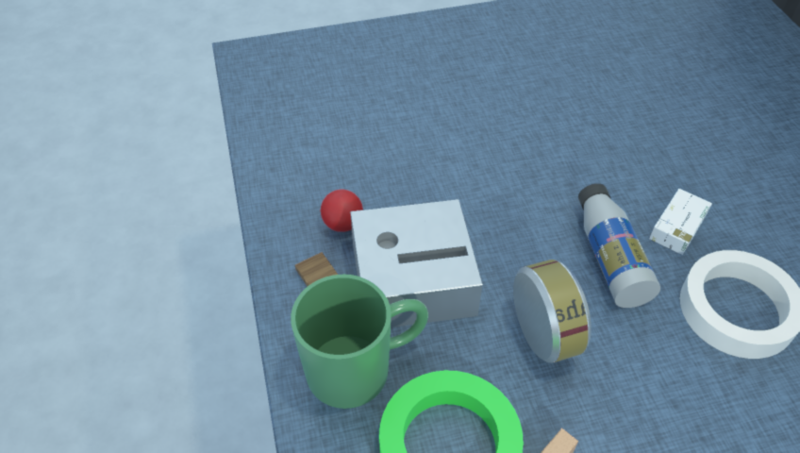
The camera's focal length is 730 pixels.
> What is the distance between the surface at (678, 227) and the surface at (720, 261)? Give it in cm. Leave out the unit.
5.3
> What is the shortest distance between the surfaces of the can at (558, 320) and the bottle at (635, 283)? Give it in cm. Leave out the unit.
5.5
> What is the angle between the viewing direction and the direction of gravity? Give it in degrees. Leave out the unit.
40
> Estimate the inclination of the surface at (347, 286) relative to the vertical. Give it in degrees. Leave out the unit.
1
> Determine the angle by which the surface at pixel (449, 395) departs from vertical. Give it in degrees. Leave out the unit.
1
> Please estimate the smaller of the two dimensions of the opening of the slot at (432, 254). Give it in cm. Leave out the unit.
1.1
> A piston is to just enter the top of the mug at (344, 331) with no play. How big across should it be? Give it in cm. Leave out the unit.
7.2
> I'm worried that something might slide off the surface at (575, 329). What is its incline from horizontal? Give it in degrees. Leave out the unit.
57
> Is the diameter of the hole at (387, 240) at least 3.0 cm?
No.
